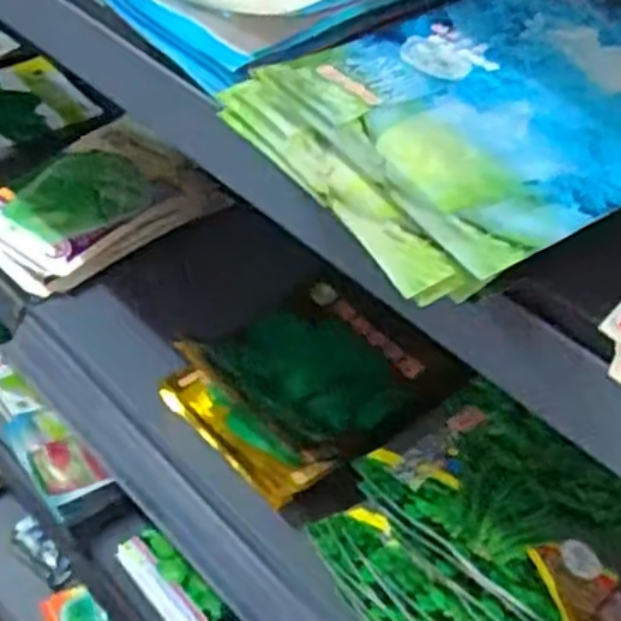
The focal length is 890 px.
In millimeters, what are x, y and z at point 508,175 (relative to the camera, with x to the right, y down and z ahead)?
(65, -45, 296)

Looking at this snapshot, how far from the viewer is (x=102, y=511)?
952mm

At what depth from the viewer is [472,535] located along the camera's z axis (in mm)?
458

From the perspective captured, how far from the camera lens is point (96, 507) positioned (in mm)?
951

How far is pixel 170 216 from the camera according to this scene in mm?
768

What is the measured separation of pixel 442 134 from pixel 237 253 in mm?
451

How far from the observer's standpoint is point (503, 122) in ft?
1.052

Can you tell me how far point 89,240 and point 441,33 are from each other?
1.457ft

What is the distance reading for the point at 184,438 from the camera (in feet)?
2.052

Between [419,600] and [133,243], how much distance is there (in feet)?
1.308

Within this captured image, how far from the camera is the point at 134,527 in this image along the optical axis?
3.117ft

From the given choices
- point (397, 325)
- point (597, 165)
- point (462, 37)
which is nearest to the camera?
point (597, 165)

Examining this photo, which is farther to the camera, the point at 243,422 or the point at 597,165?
the point at 243,422

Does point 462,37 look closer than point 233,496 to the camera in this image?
Yes

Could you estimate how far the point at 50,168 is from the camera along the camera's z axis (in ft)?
2.579

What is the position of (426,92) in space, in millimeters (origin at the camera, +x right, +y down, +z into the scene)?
(42, -80, 323)

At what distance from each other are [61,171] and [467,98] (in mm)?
543

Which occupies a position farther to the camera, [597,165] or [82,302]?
[82,302]

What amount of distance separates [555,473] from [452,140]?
267mm

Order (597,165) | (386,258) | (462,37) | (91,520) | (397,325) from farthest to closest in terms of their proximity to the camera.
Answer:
(91,520) > (397,325) > (462,37) > (597,165) > (386,258)

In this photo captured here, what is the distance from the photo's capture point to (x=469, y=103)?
1.066 ft

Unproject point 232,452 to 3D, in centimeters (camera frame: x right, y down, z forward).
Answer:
(-5.4, 9.5, 60.9)

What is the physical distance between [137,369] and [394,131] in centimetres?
40.0
